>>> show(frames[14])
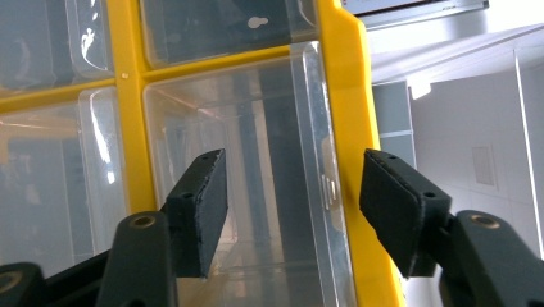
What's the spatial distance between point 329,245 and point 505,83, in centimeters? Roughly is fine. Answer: 207 cm
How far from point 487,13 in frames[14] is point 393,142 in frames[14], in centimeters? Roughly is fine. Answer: 94 cm
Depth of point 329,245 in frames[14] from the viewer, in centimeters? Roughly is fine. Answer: 11 cm
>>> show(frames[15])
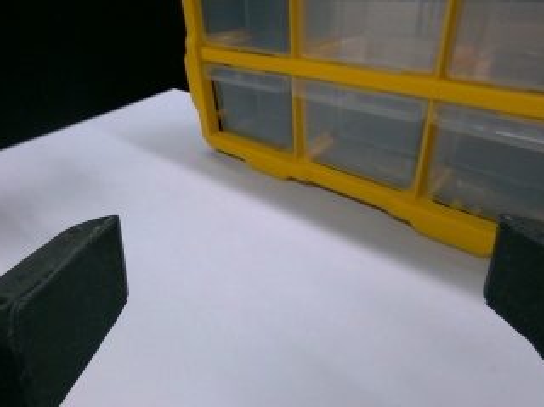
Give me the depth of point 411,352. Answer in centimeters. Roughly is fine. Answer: 21 cm
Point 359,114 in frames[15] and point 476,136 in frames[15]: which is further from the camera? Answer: Point 359,114 in frames[15]
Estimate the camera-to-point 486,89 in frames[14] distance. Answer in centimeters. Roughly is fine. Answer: 173 cm
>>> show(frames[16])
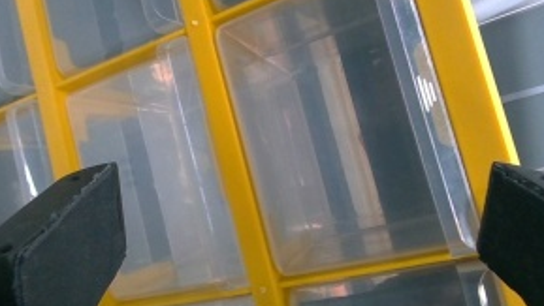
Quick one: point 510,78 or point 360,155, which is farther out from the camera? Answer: Point 510,78
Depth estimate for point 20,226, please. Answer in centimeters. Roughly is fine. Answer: 7 cm
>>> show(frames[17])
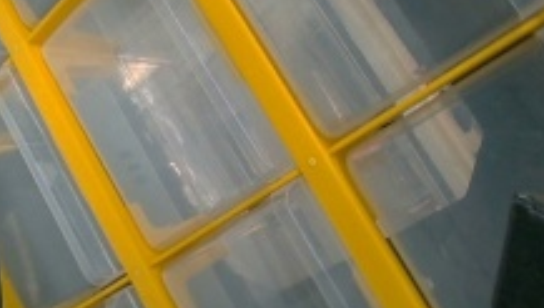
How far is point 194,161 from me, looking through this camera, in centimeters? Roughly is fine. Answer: 22 cm
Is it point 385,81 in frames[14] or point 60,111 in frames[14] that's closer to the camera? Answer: Point 60,111 in frames[14]
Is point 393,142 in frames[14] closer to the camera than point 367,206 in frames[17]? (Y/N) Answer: N
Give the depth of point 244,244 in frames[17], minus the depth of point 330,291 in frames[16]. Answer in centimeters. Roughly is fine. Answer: 5 cm
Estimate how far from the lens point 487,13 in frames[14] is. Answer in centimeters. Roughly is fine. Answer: 118 cm
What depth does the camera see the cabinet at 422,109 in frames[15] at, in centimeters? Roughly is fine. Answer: 25 cm
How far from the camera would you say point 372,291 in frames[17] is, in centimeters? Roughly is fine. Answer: 19 cm
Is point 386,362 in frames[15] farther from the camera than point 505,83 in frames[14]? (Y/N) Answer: N
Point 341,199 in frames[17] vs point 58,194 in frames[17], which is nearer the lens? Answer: Point 341,199 in frames[17]
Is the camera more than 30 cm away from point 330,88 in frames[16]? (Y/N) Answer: N
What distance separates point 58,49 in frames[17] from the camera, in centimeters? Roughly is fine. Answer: 25 cm
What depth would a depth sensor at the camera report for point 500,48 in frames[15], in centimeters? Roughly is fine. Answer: 21 cm
